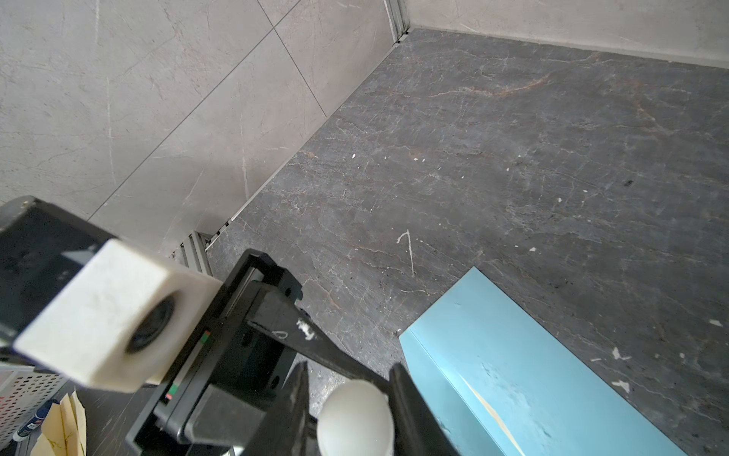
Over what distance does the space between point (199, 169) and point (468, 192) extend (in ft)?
1.860

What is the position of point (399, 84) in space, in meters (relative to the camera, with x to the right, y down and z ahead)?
(0.109, -0.289, 0.546)

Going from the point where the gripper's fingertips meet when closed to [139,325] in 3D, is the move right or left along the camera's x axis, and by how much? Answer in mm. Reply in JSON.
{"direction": "left", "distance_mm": 62}

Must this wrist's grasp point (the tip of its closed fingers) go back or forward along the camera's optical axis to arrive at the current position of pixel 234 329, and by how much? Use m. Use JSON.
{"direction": "forward", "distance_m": 0.037}

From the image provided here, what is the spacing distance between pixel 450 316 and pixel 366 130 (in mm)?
375

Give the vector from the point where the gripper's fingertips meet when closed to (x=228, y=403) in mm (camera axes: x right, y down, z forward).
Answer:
(-52, 23, 20)

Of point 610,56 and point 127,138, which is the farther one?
point 127,138

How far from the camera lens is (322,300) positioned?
1.308 ft

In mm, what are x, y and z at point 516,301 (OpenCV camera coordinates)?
(190, 78, 287)

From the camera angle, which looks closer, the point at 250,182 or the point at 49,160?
the point at 49,160

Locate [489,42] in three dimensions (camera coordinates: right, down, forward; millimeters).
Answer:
(266, -327, 479)

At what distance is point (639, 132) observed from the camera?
12.01 inches

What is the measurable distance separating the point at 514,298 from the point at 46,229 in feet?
1.171

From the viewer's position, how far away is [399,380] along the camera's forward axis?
0.079 meters

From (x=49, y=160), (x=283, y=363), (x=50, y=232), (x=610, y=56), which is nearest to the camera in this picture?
(x=50, y=232)

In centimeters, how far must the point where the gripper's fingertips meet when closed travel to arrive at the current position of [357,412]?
1.7

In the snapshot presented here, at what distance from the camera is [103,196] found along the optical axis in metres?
0.516

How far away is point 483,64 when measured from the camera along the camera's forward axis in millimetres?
463

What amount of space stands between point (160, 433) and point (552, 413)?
0.310 meters

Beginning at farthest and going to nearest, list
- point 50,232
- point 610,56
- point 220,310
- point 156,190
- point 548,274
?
point 156,190
point 610,56
point 548,274
point 220,310
point 50,232

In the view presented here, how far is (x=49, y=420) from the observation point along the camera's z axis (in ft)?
1.707

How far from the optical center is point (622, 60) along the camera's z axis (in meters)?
0.352

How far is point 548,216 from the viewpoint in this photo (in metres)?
0.309

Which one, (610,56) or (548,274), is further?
(610,56)

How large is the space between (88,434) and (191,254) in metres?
0.362

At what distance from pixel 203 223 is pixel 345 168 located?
16.15 inches

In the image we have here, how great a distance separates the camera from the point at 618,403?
0.731ft
